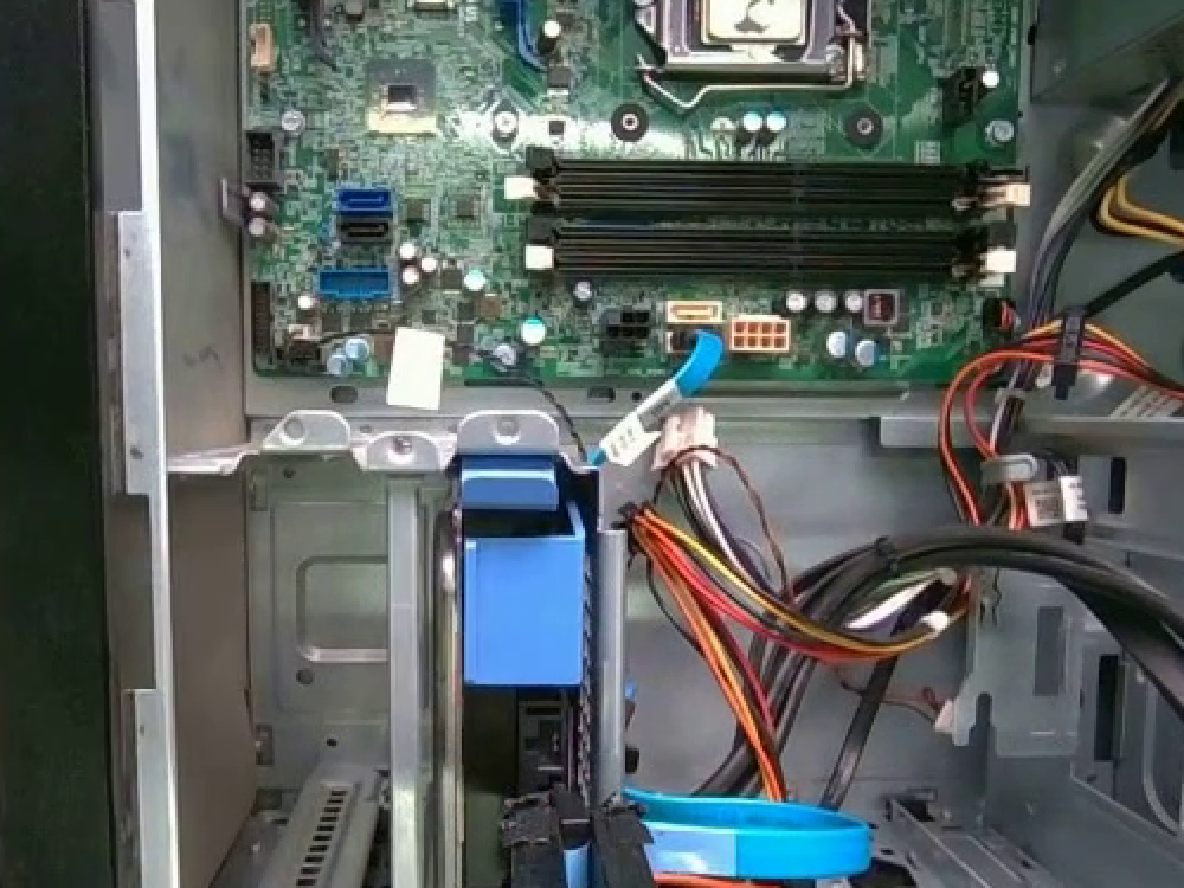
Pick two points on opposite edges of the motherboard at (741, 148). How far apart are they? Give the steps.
Physical size ≈ 24.3 cm
Opposite edges: (245, 148), (1014, 148)
Size in the image = 1014 - 245 = 769 px
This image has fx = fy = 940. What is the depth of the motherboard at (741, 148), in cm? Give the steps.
Depth = focal length · physical size / size in the image = 940 · 24.3 / 769 = 29.7 cm
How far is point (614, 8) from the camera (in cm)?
29.1
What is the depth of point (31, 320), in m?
0.141
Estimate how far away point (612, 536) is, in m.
0.173
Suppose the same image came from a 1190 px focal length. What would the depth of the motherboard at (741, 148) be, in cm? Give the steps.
Depth = focal length · physical size / size in the image = 1190 · 24.3 / 769 = 37.6 cm
